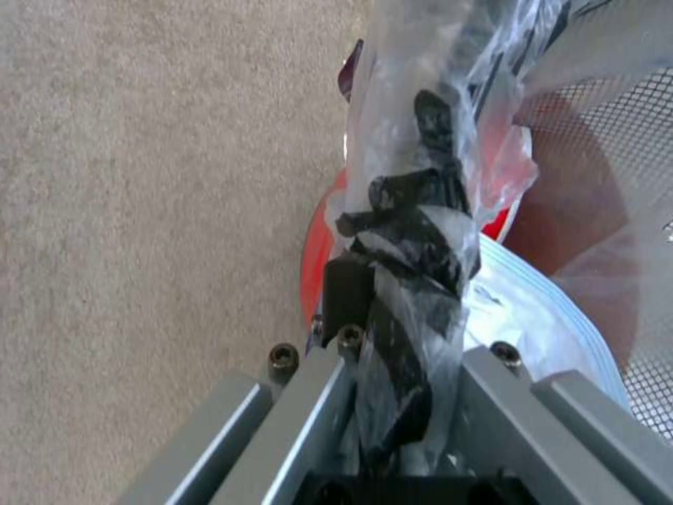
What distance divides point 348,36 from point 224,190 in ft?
0.716

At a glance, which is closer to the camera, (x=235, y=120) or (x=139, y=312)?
(x=139, y=312)

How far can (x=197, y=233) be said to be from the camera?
0.354 meters

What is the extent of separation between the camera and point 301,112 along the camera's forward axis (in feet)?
1.324

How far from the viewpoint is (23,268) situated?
0.310 metres

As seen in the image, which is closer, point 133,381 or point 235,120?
point 133,381

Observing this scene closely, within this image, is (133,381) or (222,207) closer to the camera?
(133,381)

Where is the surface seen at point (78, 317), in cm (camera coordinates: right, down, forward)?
(-23.8, 4.6, 31.6)

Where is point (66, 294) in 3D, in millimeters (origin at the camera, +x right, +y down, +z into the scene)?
(-250, 30, 316)

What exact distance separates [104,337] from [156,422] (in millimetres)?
77

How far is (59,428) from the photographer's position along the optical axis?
301 mm

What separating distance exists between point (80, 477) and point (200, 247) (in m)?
0.183

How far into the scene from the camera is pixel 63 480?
0.297m

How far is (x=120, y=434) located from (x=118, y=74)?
269 millimetres

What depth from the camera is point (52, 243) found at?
318 millimetres

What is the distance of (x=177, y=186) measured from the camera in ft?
1.164

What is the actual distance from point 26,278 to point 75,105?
133mm

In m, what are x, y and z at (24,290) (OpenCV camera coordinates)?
(-0.281, 0.026, 0.308)

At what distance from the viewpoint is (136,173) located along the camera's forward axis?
34.6 centimetres

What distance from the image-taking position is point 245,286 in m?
0.359

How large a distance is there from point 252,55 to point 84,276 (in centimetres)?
24.7
